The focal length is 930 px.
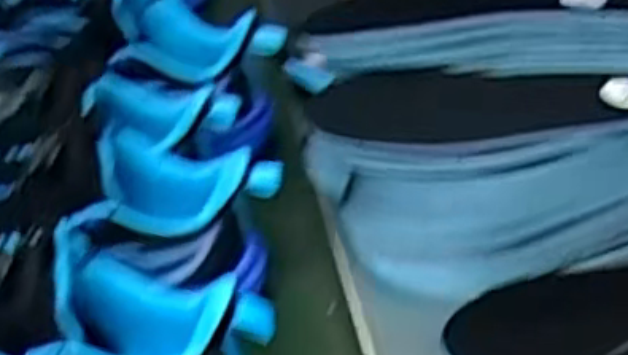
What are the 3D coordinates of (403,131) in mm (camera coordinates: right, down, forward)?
(57, -29, 600)

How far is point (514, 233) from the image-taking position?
56.8cm

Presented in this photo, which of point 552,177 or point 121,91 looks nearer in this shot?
point 552,177

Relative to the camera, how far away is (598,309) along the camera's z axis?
0.569 meters

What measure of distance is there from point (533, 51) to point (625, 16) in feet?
0.224

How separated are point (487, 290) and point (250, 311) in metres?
0.187

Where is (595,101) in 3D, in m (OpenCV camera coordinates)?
(0.176, -0.047, 0.589)

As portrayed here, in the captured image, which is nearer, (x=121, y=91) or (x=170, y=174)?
(x=170, y=174)

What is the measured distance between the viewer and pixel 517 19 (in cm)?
59.3

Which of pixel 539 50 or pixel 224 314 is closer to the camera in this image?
pixel 224 314

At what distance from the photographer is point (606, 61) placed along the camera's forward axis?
0.598 metres

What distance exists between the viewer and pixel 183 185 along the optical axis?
0.578 m

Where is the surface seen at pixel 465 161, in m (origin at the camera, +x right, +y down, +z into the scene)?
(0.084, -0.009, 0.522)

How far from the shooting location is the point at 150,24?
0.699 m

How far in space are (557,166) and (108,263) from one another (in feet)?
0.862

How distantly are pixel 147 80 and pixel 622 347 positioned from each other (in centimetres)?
37.1

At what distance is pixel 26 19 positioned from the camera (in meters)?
0.782

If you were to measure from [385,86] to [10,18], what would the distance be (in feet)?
1.202

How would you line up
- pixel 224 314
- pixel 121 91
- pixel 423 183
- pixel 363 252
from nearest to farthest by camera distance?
pixel 224 314
pixel 423 183
pixel 363 252
pixel 121 91

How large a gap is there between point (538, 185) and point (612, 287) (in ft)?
0.309

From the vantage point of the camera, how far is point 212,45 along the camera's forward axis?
71.5cm

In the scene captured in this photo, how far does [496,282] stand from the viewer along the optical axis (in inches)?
23.14

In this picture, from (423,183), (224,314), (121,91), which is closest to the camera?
(224,314)
